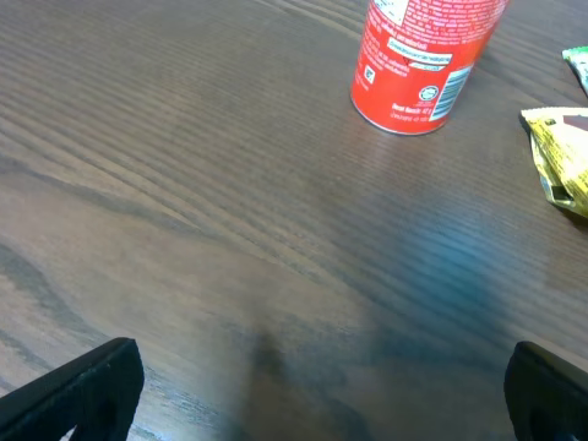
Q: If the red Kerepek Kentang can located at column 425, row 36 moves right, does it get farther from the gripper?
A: Yes.
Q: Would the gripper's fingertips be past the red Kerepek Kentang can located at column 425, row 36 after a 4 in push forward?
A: No.
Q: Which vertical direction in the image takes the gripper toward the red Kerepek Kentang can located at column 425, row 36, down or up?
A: Up.
